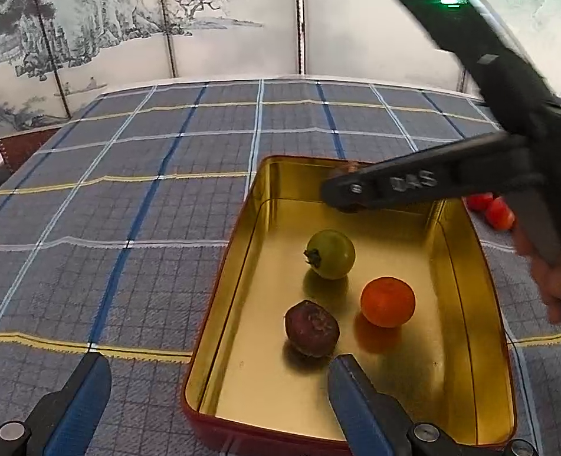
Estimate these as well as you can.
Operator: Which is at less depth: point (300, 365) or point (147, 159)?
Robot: point (300, 365)
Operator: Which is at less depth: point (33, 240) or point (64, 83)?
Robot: point (33, 240)
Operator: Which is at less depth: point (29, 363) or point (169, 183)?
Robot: point (29, 363)
